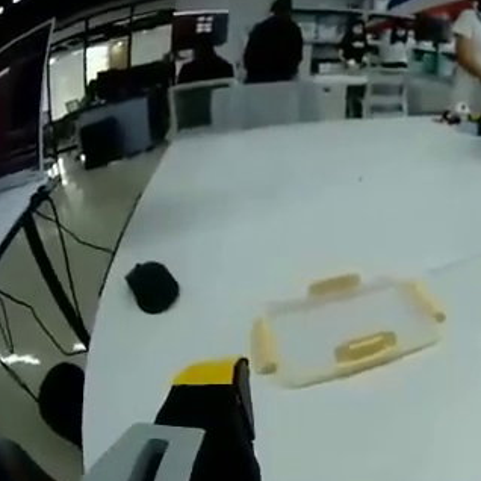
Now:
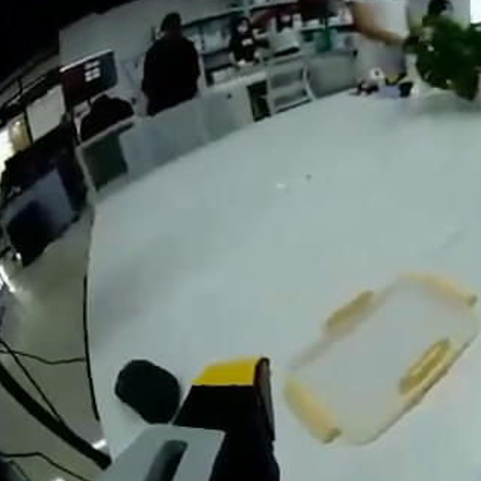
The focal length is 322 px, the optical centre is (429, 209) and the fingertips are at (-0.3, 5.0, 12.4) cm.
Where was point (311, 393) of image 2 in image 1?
[271, 334]
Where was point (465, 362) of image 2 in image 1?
[409, 362]
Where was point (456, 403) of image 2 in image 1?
[386, 389]
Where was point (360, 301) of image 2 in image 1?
[346, 280]
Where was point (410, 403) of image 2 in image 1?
[343, 373]
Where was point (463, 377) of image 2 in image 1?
[402, 373]
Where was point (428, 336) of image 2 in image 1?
[380, 326]
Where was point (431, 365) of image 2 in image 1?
[372, 349]
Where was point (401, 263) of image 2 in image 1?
[401, 266]
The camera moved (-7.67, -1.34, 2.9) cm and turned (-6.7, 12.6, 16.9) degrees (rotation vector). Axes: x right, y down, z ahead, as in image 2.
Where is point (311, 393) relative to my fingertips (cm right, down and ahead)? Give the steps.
Same point in image 1: (271, 334)
Lens distortion: large, but it mostly cancels out here
Corrected for the turn = (271, 334) rotated by (6.7, -12.6, -16.9) degrees = (227, 359)
Parallax in x = 227 - 311 = -84 px
Pixels from centre = 227 - 429 = -202 px
Depth = (focal length × move right - pixels from centre × move ahead) / parallax = (322 × (-7.67) - (-202) × 2.9) / (-84) = (-2469.74 - (-585.8)) / (-84) = -1883.94 / (-84) = 22.4 cm
Right of the camera ≈ -9.9 cm
Down from the camera ≈ 15.5 cm
Offset = (right, down, depth) - fingertips = (-9.9, 15.5, 22.4) - (-0.3, 5.0, 12.4) = (-9.6, 10.5, 10.0) cm
Between the fingers? no
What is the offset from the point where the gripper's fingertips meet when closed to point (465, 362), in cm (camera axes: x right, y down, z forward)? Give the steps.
Same point in image 1: (409, 362)
Lens distortion: large, but it mostly cancels out here
Corrected for the turn = (409, 362) rotated by (6.7, -12.6, -16.9) degrees = (379, 331)
Parallax in x = 379 - 465 = -86 px
Pixels from centre = 379 - 429 = -50 px
Depth = (focal length × move right - pixels from centre × move ahead) / parallax = (322 × (-7.67) - (-50) × 2.9) / (-86) = (-2469.74 - (-145)) / (-86) = -2324.74 / (-86) = 27.0 cm
Right of the camera ≈ 3.2 cm
Down from the camera ≈ 14.0 cm
Offset = (right, down, depth) - fingertips = (3.2, 14.0, 27.0) - (-0.3, 5.0, 12.4) = (3.5, 9.0, 14.6) cm
Between the fingers? no
